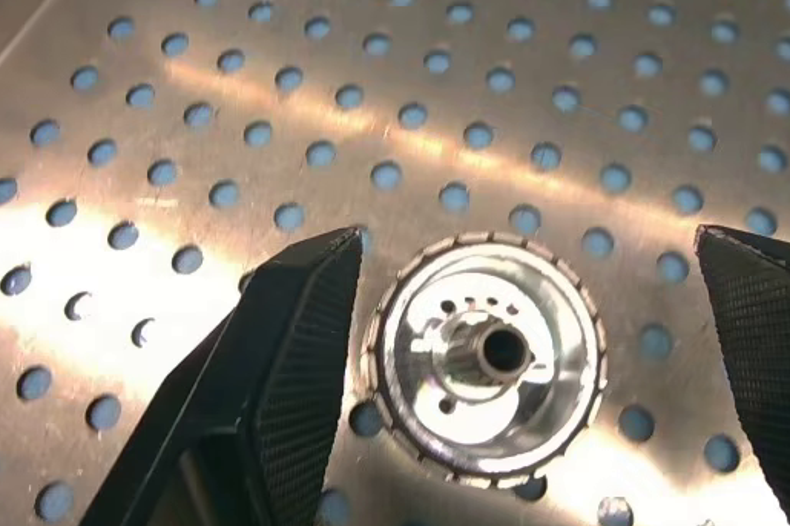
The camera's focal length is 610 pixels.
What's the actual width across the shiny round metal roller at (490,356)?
About 4.4 cm.
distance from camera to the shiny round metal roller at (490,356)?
About 11.3 cm.
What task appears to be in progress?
The gripper appears to be positioned to grasp a round metal part.
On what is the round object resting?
The round object is resting on a metal surface perforated with rows of round holes.
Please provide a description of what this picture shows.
The picture shows a shiny, round, cup-shaped metal part with a notched rim and a hollow central hub, resting on a perforated metal surface between two black gripper fingers.
